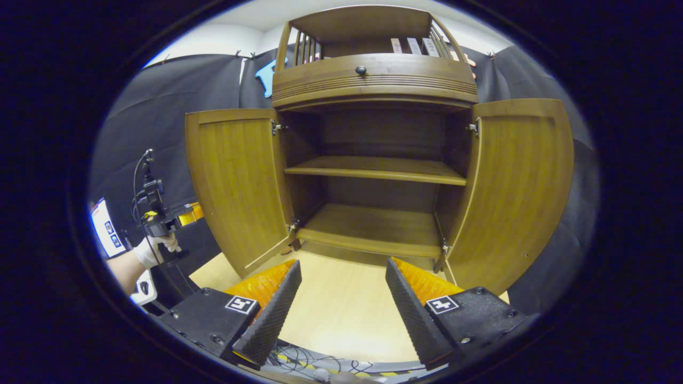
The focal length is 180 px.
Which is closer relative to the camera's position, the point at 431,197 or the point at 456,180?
the point at 456,180

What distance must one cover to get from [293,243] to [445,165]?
68.0cm

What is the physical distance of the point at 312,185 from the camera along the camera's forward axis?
2.357ft

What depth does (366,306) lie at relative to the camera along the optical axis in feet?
1.33

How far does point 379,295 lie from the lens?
44.4 centimetres

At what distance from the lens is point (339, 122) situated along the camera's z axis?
686 millimetres

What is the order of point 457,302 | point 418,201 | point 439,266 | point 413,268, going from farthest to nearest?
1. point 418,201
2. point 439,266
3. point 413,268
4. point 457,302

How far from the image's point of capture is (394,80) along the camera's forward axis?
292 millimetres

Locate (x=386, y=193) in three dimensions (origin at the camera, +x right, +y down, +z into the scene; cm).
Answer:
(20.6, -1.3, 78.1)

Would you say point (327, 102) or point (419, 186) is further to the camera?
point (419, 186)

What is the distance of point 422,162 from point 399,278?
531 millimetres

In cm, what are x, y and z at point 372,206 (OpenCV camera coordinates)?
(14.7, 5.8, 82.8)

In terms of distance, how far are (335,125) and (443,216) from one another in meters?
0.62

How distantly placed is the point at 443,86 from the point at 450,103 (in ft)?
0.16

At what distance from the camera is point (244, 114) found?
32.2cm

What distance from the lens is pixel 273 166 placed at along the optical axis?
0.46 metres

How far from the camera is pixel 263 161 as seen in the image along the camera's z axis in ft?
1.39

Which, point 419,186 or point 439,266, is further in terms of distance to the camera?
point 419,186

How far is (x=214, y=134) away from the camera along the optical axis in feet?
0.88

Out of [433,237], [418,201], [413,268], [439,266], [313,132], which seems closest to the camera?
[413,268]

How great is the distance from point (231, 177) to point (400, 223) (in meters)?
0.63

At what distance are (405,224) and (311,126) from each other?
599 millimetres

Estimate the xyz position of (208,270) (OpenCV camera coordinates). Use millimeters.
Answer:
(-584, 364, 494)
